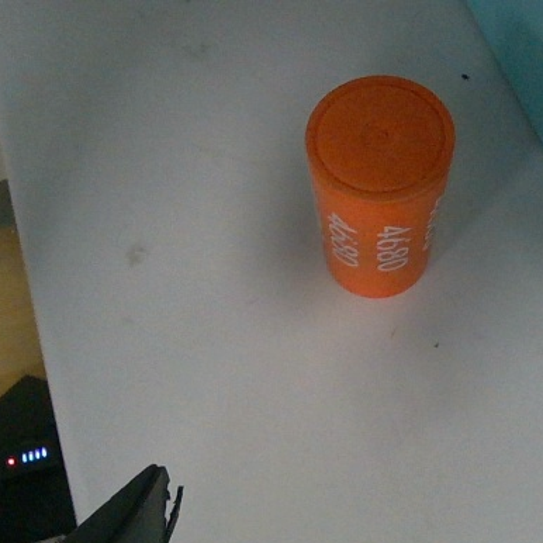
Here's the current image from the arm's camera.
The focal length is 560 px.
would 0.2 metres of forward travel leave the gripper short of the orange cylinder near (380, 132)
no
